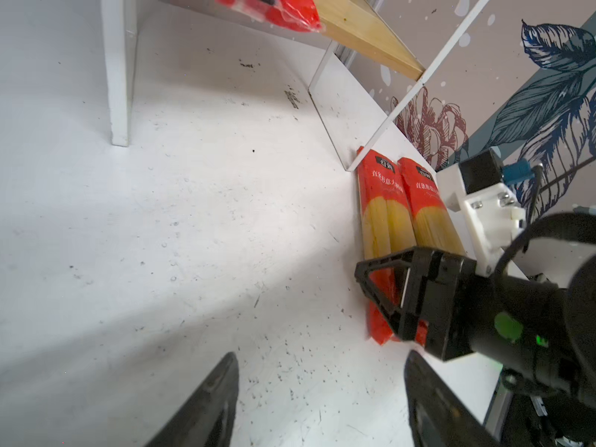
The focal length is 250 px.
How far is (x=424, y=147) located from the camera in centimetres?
62.3

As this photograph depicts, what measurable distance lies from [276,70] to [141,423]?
1.650ft

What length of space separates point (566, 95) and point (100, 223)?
0.694 meters

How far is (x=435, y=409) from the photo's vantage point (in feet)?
0.220

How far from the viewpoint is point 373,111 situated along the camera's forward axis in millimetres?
580

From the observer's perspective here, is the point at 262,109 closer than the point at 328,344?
No

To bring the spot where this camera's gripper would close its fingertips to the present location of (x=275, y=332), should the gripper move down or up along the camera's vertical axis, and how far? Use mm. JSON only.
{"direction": "down", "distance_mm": 35}

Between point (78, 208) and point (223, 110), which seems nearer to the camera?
point (78, 208)

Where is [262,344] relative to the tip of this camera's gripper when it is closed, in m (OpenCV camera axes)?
(-0.035, 0.041, 0.110)

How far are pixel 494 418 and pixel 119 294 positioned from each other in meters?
0.366

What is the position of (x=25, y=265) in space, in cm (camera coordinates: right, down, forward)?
(-17.2, 2.5, 17.7)

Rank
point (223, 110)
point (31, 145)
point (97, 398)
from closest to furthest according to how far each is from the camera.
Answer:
1. point (97, 398)
2. point (31, 145)
3. point (223, 110)

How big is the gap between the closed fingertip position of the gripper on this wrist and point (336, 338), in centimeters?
14.8

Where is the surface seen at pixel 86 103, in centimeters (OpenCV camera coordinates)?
(-20.5, -11.0, 26.4)

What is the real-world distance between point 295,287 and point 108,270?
145 millimetres

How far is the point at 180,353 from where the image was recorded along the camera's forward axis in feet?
0.597

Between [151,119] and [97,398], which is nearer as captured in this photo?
[97,398]

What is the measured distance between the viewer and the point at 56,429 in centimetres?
14.4

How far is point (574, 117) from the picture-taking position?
399 mm

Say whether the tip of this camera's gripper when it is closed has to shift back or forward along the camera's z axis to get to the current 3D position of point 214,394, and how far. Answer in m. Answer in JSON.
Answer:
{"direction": "back", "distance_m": 0.018}

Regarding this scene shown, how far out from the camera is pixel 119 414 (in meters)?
0.155

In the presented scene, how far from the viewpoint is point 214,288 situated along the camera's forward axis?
21.4 cm

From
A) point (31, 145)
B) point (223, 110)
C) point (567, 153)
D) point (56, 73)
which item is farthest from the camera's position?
point (567, 153)

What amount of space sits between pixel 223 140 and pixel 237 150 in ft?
0.066

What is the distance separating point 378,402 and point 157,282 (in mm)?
203

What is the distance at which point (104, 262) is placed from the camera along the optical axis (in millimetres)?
195

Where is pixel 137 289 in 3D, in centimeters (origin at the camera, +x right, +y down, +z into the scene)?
(-11.4, 4.4, 19.3)
